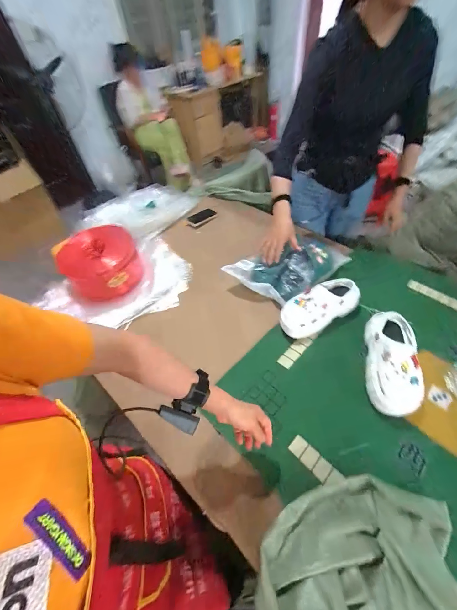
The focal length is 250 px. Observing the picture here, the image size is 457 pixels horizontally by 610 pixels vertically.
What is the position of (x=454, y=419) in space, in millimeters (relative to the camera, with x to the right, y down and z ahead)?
(580, 294, 629)

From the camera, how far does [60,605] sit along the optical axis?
15.7 cm

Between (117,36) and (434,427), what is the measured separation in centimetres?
243.5

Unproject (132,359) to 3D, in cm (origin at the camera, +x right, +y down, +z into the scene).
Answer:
(-13.7, 7.7, 35.2)

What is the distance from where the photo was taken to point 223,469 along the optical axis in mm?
539

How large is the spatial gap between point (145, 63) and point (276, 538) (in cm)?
290.1

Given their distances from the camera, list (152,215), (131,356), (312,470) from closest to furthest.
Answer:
(131,356), (312,470), (152,215)

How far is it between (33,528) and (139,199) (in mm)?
1259

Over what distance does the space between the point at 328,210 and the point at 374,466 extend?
0.930 m

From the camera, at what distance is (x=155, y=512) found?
0.480 metres

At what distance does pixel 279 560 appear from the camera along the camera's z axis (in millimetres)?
425

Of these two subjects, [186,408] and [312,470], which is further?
[312,470]

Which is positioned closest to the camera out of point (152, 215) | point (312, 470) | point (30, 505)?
point (30, 505)

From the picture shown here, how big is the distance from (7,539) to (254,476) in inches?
18.87

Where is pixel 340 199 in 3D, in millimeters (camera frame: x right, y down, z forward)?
(466, -441, 1024)

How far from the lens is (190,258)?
1082 millimetres

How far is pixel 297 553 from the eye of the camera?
42.6 centimetres

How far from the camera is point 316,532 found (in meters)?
0.445

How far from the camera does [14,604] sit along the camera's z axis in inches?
5.65

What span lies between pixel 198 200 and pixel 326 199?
1.958 feet

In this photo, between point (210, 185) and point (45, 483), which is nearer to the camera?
point (45, 483)

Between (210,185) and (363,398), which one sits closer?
(363,398)

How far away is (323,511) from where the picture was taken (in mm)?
477
